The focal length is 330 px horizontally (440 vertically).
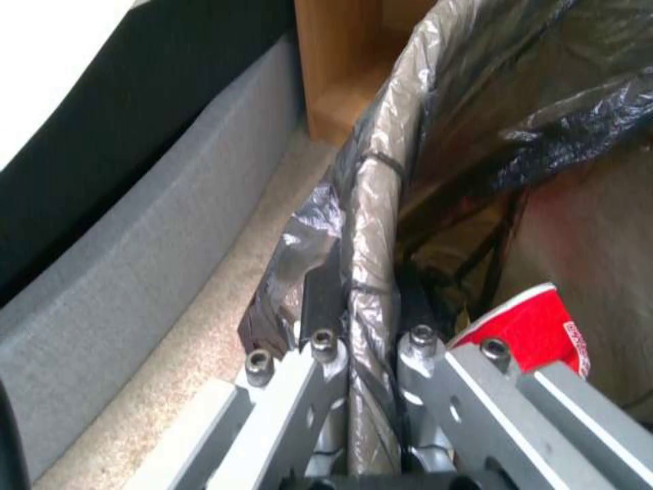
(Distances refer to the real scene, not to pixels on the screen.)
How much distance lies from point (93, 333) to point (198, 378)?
154mm

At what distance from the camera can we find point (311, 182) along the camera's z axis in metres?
0.699

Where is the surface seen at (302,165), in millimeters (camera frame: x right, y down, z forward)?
(-52, -131, 720)

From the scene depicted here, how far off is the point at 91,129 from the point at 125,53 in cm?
7.5

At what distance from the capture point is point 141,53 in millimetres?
396

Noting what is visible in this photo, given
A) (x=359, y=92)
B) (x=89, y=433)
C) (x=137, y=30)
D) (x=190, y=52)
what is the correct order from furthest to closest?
1. (x=359, y=92)
2. (x=89, y=433)
3. (x=190, y=52)
4. (x=137, y=30)

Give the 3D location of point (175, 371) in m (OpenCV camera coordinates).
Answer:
(-0.244, 0.152, 0.543)

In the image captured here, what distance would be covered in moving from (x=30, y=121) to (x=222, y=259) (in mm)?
361

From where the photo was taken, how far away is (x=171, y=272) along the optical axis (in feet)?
1.787

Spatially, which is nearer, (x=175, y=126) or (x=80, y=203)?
(x=80, y=203)

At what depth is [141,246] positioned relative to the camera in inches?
18.99

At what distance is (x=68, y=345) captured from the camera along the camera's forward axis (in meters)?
0.445

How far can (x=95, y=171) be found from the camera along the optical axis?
406mm

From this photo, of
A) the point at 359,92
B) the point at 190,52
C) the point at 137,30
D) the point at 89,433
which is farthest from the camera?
the point at 359,92

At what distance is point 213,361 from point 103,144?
0.281 metres

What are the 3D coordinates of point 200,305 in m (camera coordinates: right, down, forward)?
(-0.223, 0.078, 0.594)

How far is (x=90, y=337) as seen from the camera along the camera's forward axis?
1.534ft

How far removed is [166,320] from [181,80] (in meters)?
0.295

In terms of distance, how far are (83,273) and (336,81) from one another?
538 mm

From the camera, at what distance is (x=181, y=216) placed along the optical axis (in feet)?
1.721

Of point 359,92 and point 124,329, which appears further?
point 359,92

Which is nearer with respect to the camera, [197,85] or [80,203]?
[80,203]

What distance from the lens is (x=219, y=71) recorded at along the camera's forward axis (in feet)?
1.717
